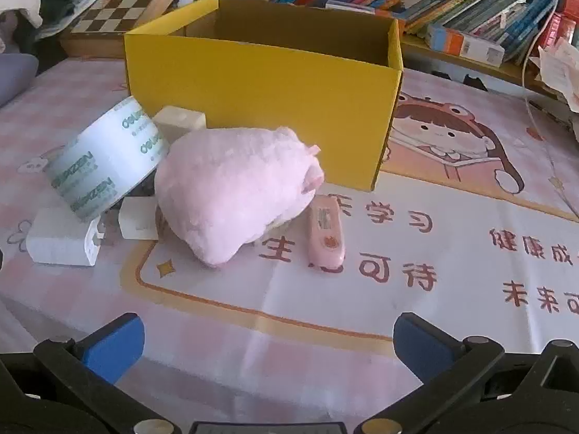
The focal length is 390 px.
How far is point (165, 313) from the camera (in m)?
0.241
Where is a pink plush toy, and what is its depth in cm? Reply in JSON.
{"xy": [233, 185], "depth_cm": 22.3}
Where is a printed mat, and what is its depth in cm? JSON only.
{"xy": [461, 253], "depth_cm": 29.5}
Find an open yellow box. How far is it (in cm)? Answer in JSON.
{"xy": [264, 85], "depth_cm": 30.1}
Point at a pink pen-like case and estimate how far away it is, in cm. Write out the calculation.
Pixel: (326, 236)
Opposite edges: (309, 231), (341, 231)
Apparent size = 341 - 309 = 32 px
Real size ≈ 2.4 cm
Distance from the camera = focal length · real size / apparent size = 390 · 2.4 / 32 = 29.2 cm
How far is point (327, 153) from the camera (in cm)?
33.0
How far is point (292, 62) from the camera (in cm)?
28.2
